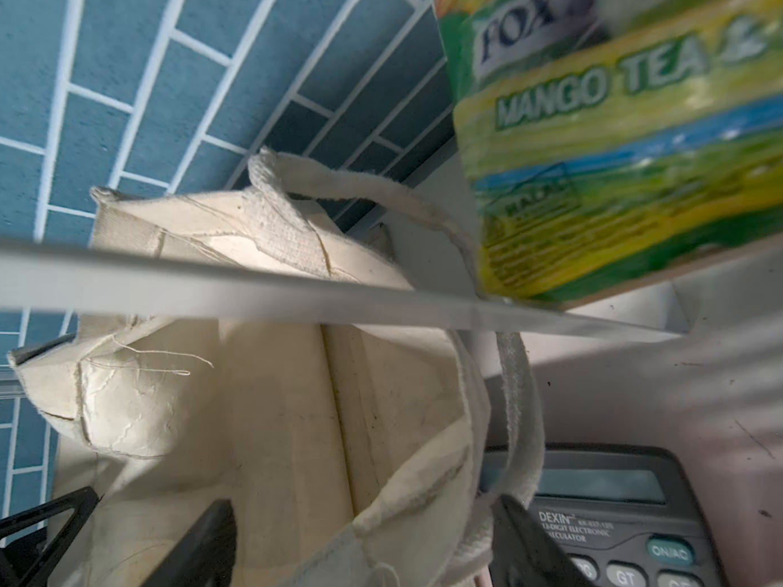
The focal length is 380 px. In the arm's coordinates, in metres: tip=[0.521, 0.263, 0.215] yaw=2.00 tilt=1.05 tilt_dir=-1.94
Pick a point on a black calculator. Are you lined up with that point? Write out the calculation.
Black calculator: at (613, 505)
Going straight down, the gripper lands at: (587, 448)
Offset right in the image ≈ 0.003 m
Offset up in the image ≈ -0.027 m
Image right, in the arm's axes = (cos(yaw), sin(yaw)) = (cos(2.00), sin(2.00)) = (-0.416, 0.909)
Image up, in the arm's axes = (-sin(yaw), cos(yaw)) = (-0.909, -0.416)
Move = offset right * image right + offset up * image up = 0.003 * (-0.416, 0.909) + (-0.027) * (-0.909, -0.416) = (0.023, 0.014) m
Goal = tip + move = (0.521, 0.263) + (0.023, 0.014) = (0.544, 0.277) m
Length of the move = sqrt(0.023^2 + 0.014^2) = 0.027 m
Lined up (within 0.02 m)? 0.027 >= 0.02, so no
